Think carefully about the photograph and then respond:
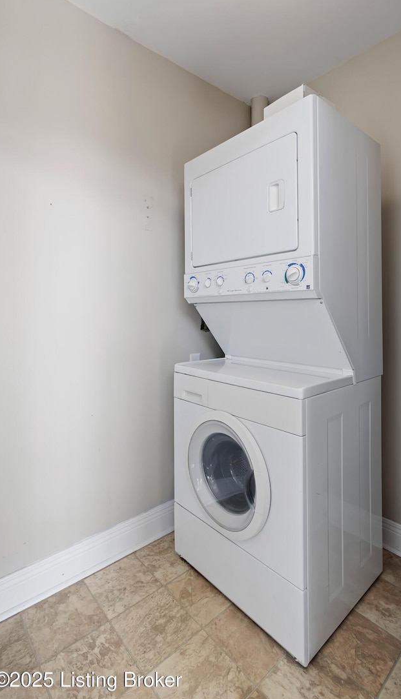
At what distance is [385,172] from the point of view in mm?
1833

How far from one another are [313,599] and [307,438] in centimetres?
57

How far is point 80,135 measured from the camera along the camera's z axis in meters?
1.63

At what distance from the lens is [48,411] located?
159 centimetres

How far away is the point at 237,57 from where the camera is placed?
1.93 meters

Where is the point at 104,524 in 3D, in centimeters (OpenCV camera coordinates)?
(-48, 87, 178)

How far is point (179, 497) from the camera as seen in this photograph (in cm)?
175

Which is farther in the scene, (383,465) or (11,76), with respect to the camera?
(383,465)

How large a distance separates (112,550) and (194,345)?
1.16 meters

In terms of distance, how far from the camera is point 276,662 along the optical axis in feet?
4.11

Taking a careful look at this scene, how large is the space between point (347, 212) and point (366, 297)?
0.36 metres

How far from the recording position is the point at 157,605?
59.7 inches

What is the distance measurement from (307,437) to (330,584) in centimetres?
60

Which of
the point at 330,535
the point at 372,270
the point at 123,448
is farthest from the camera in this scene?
the point at 123,448

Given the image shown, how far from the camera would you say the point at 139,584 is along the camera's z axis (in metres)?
1.64

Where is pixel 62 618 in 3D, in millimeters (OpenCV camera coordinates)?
(-558, 1093, 1452)

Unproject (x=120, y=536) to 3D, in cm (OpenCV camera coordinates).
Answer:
(-41, 95, 182)

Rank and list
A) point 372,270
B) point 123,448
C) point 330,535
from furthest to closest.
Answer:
point 123,448 → point 372,270 → point 330,535

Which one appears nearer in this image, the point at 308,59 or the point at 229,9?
the point at 229,9

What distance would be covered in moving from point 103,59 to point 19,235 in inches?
37.8

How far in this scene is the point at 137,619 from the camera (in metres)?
1.45

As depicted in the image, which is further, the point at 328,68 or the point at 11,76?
the point at 328,68

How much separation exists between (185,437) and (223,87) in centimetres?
207
